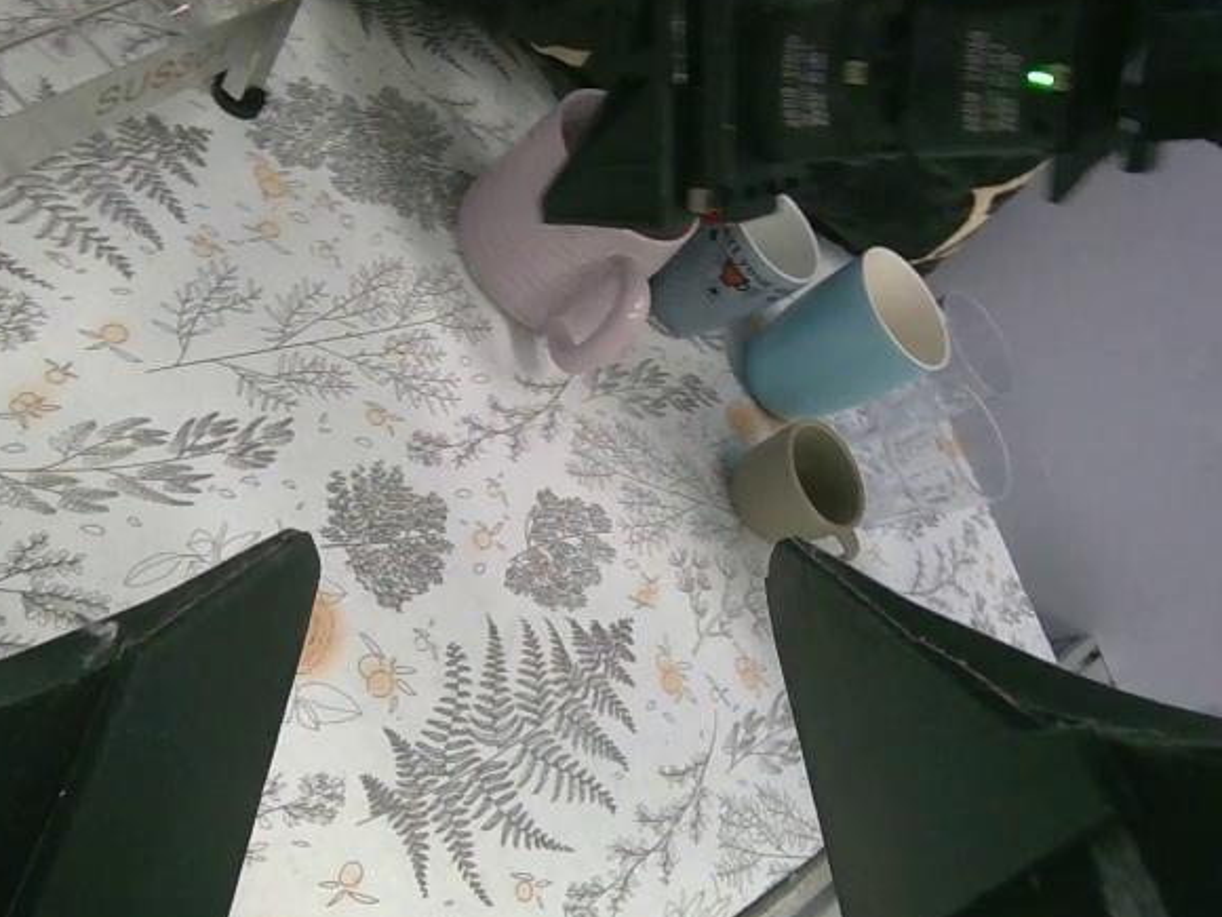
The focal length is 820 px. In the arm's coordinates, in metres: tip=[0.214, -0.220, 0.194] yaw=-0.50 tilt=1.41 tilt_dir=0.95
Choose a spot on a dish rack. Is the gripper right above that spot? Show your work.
Dish rack: pixel (15, 43)
Where the gripper would land: (224, 715)
Offset right in the picture ~ -0.131 m
Offset up in the picture ~ 0.246 m
Picture right, in the arm's axes = (cos(yaw), sin(yaw)) = (cos(-0.50), sin(-0.50)) = (0.878, -0.479)
Picture up, in the arm's axes = (-sin(yaw), cos(yaw)) = (0.479, 0.878)
Move = offset right * picture right + offset up * picture up = -0.131 * (0.878, -0.479) + 0.246 * (0.479, 0.878) = (0.003, 0.279) m
Target = tip + move = (0.214, -0.220) + (0.003, 0.279) = (0.217, 0.059) m
Distance to move = sqrt(0.003**2 + 0.279**2) = 0.279 m
Lined up (within 0.02 m)? 0.279 >= 0.02, so no
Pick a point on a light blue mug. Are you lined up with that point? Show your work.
Light blue mug: pixel (864, 336)
Where the gripper would land: (224, 715)
Offset right in the picture ~ 0.289 m
Offset up in the picture ~ 0.228 m
Picture right, in the arm's axes = (cos(yaw), sin(yaw)) = (cos(-0.50), sin(-0.50)) = (0.878, -0.479)
Picture up, in the arm's axes = (-sin(yaw), cos(yaw)) = (0.479, 0.878)
Move = offset right * picture right + offset up * picture up = 0.289 * (0.878, -0.479) + 0.228 * (0.479, 0.878) = (0.363, 0.062) m
Target = tip + move = (0.214, -0.220) + (0.363, 0.062) = (0.577, -0.158) m
Distance to move = sqrt(0.363**2 + 0.062**2) = 0.368 m
Lined up (within 0.02 m)? 0.368 >= 0.02, so no
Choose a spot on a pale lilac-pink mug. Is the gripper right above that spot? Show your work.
Pale lilac-pink mug: pixel (550, 275)
Where the gripper would land: (224, 715)
Offset right in the picture ~ 0.104 m
Offset up in the picture ~ 0.214 m
Picture right, in the arm's axes = (cos(yaw), sin(yaw)) = (cos(-0.50), sin(-0.50)) = (0.878, -0.479)
Picture up, in the arm's axes = (-sin(yaw), cos(yaw)) = (0.479, 0.878)
Move = offset right * picture right + offset up * picture up = 0.104 * (0.878, -0.479) + 0.214 * (0.479, 0.878) = (0.194, 0.138) m
Target = tip + move = (0.214, -0.220) + (0.194, 0.138) = (0.408, -0.082) m
Distance to move = sqrt(0.194**2 + 0.138**2) = 0.238 m
Lined up (within 0.02 m)? 0.238 >= 0.02, so no
